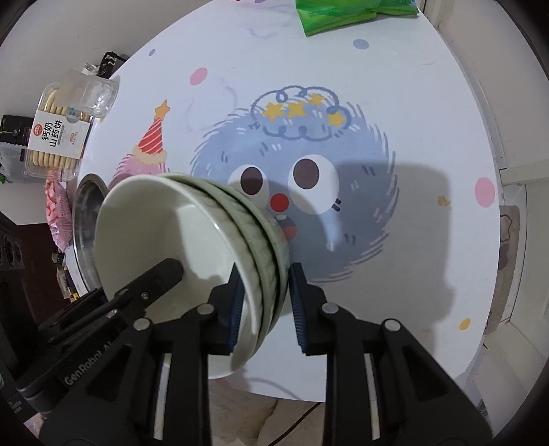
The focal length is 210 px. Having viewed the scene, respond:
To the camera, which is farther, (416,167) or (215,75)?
(215,75)

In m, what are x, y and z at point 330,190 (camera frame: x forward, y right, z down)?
(0.147, 0.047, -0.019)

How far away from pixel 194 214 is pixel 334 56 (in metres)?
0.173

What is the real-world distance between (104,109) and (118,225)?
315 millimetres

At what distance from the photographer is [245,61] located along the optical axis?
166 mm

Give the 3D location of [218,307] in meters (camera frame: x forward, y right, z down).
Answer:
(0.078, -0.019, 0.037)

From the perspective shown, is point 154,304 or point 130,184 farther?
point 154,304

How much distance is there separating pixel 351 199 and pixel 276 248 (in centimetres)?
7.2

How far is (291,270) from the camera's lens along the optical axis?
0.365 feet

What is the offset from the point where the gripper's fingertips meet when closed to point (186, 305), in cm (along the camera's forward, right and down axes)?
(0.8, -6.0, 2.9)

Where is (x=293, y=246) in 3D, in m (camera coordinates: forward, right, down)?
(0.159, 0.021, 0.023)

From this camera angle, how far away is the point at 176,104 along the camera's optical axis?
0.651 ft

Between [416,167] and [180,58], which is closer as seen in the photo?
[416,167]

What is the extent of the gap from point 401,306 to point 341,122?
0.149m

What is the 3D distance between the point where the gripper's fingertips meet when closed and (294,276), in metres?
0.030

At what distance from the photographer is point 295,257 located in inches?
6.24

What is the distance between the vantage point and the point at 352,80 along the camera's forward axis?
0.133m

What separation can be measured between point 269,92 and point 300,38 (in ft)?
0.229

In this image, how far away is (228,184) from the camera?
0.177 meters

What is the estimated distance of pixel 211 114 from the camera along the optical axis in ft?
0.595

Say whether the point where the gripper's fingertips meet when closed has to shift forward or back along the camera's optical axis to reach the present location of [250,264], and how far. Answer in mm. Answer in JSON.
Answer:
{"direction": "back", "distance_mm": 44}

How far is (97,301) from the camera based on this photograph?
114 millimetres

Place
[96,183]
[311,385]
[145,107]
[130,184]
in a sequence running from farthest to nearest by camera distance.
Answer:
1. [145,107]
2. [96,183]
3. [311,385]
4. [130,184]

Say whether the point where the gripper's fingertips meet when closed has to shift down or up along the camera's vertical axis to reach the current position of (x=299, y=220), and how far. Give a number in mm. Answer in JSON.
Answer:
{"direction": "up", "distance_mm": 33}

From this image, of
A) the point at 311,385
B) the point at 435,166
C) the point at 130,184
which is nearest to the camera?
the point at 130,184

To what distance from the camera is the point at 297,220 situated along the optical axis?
0.157 meters

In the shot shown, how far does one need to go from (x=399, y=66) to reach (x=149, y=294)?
252 mm
